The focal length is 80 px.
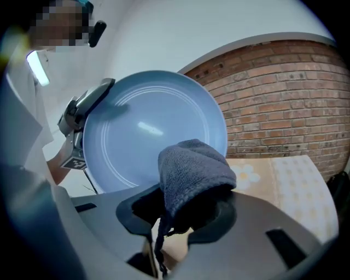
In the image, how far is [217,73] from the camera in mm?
476

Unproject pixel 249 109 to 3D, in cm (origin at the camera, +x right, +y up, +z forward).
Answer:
(52.0, 21.2, 44.2)

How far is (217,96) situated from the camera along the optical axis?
0.557 m

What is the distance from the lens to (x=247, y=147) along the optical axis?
1.796 ft

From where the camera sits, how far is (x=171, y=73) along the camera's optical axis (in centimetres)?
13.9

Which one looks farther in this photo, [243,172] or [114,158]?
[243,172]

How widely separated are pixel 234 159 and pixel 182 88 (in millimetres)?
602

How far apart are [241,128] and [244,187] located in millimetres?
431

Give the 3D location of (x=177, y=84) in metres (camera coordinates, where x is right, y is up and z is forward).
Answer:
(0.003, 0.116, 0.154)

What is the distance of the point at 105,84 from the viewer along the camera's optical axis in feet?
0.299

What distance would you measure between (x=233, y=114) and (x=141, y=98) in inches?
25.11

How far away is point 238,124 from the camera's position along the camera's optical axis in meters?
0.538

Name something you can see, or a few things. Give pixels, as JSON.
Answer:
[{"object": "bunched dark blue-grey cloth", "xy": [193, 175]}]

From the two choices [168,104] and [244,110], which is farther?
[244,110]

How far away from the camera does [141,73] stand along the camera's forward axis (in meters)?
0.135

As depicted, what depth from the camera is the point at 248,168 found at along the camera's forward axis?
15.10 inches

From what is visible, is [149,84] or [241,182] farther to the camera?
[241,182]

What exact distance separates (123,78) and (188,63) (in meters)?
0.544
